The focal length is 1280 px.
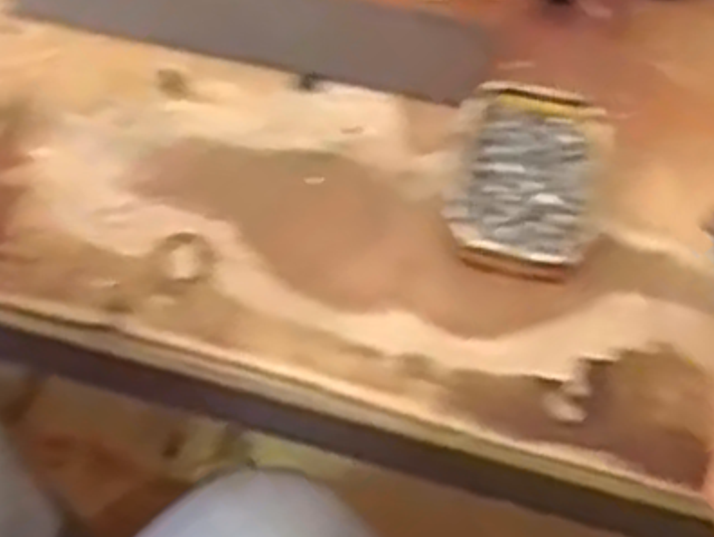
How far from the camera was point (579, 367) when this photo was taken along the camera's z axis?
1.697 ft

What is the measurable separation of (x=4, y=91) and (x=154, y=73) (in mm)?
66

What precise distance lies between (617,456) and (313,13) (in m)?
0.254

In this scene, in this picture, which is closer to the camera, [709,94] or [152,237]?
[152,237]

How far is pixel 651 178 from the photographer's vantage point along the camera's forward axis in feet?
1.870

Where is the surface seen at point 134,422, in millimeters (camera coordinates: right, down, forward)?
(-217, 150, 1237)

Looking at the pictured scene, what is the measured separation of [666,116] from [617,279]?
9.9 cm

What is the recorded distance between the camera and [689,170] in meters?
0.577

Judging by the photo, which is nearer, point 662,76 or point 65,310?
point 65,310

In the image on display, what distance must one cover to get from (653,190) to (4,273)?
0.918ft

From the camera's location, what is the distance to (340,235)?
0.541 metres

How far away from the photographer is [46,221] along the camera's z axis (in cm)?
52.5

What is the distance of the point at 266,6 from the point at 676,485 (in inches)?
11.34

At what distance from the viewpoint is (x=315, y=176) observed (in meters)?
0.558

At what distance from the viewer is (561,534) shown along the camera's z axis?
3.615 ft

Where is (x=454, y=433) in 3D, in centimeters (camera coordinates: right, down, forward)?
(3.8, 6.5, 50.2)

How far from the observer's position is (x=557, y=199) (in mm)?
553

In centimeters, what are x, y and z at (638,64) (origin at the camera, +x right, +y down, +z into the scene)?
(13.4, -9.7, 61.8)

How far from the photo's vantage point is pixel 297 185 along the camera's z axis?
1.824ft

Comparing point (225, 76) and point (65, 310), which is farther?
point (225, 76)

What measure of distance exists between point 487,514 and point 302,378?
0.637 meters
